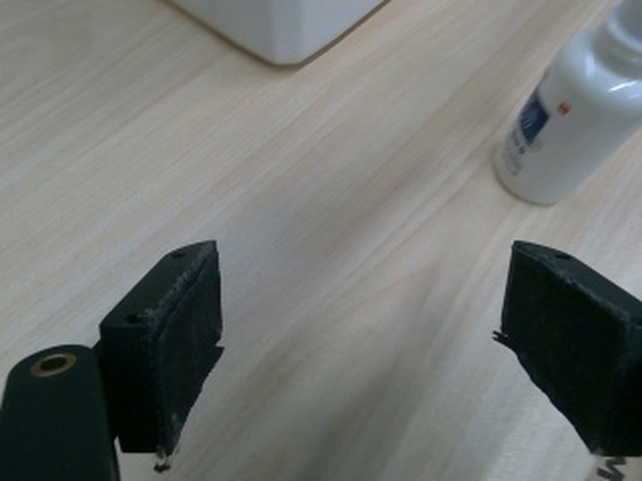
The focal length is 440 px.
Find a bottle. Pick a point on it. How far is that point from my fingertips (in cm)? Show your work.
Where the fingertips would meet: pixel (362, 269), depth ≈ 11.4 cm
Bottle: pixel (592, 99), depth ≈ 11.5 cm
Forward = object depth - fingertip depth = 11.5 - 11.4 = 0.1 cm
Right of the fingertips ≈ 6.1 cm
Down from the fingertips ≈ -4.5 cm
Total distance = sqrt(forward^2 + right^2 + down^2) = sqrt(0.1^2 + 6.1^2 + (-4.5)^2) = 7.6 cm
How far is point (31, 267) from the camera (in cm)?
14.0
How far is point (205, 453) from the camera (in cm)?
11.9
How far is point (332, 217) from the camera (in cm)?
15.2
